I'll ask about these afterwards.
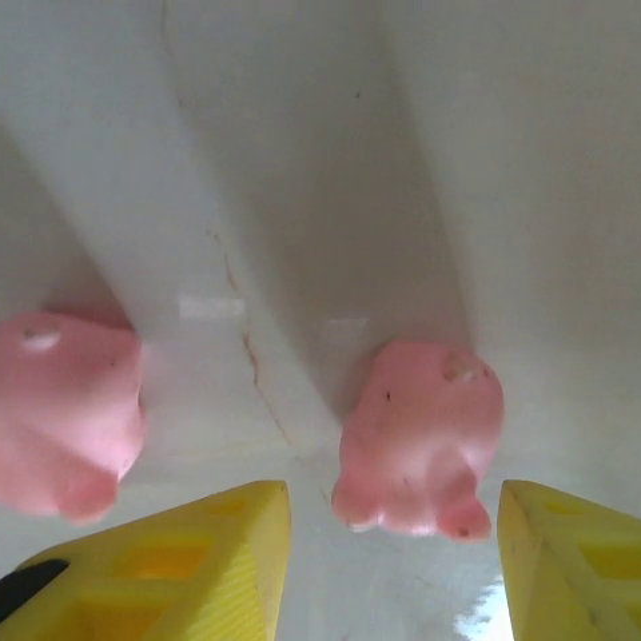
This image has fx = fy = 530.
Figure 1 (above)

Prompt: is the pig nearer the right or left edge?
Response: right

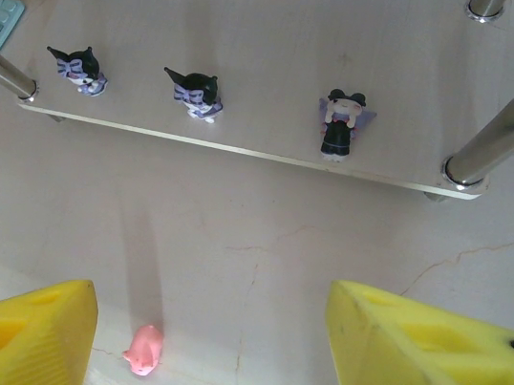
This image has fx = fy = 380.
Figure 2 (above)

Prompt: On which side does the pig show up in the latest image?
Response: left

